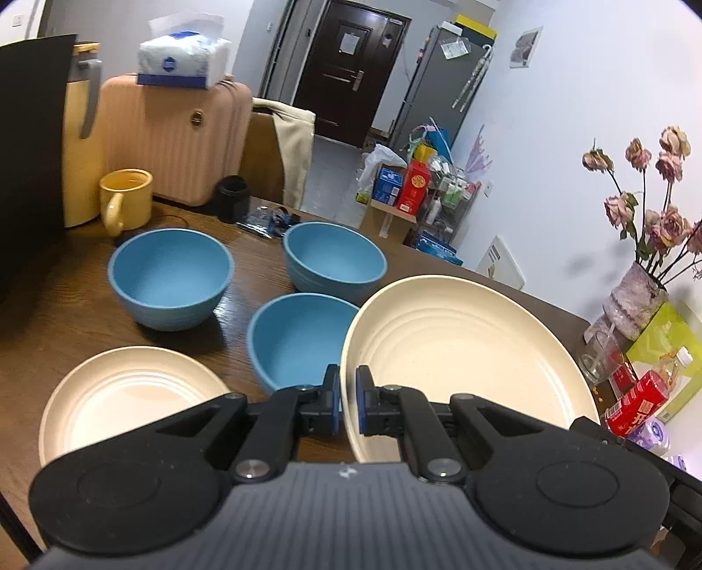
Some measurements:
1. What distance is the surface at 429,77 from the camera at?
96.2in
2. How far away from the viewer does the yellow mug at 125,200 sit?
16.2in
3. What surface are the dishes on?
A dark brown wooden table
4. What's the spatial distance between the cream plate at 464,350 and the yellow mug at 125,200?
20.1in
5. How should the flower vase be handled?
Gently and upright, without crushing the blooms
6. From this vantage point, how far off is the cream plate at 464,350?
8.6in
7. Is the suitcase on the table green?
No, it's a pinkish-peach colour
